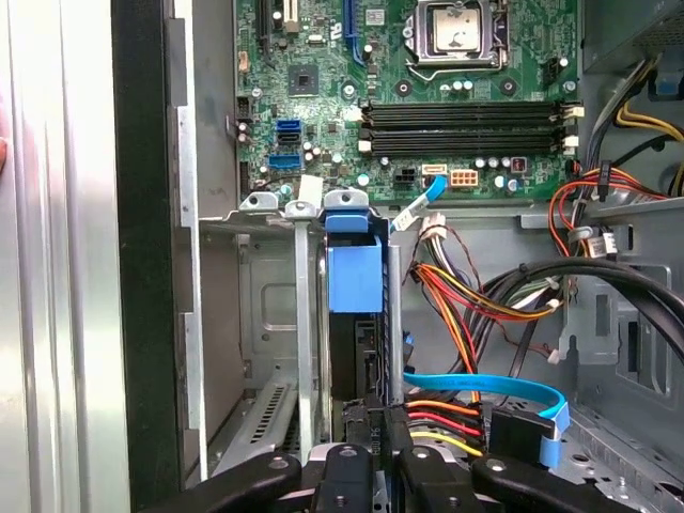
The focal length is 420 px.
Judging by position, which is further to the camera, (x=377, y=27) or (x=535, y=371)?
(x=535, y=371)

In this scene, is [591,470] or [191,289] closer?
[191,289]

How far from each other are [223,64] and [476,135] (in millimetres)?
184

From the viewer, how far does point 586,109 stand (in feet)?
1.038

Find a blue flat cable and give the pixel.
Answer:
(481, 388)

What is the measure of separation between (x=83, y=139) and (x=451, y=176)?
28.5cm

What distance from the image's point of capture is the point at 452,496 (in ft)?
0.290

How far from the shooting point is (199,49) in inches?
9.67

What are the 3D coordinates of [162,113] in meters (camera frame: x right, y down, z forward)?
(-0.065, -0.054, 0.152)

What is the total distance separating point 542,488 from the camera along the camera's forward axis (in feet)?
0.318

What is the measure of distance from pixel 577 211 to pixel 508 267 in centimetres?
6.3

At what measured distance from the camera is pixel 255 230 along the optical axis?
32.0 cm

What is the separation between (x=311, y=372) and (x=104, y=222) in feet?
0.808

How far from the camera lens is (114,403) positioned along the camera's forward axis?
33.6 centimetres

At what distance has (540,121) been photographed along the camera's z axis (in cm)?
30.3

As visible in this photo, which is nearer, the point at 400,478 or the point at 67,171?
the point at 400,478

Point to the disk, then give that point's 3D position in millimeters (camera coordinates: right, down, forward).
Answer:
(353, 344), at (5, 34, 176)

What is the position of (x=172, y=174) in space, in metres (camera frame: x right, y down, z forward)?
(-0.063, -0.032, 0.156)

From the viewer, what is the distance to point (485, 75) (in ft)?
1.011
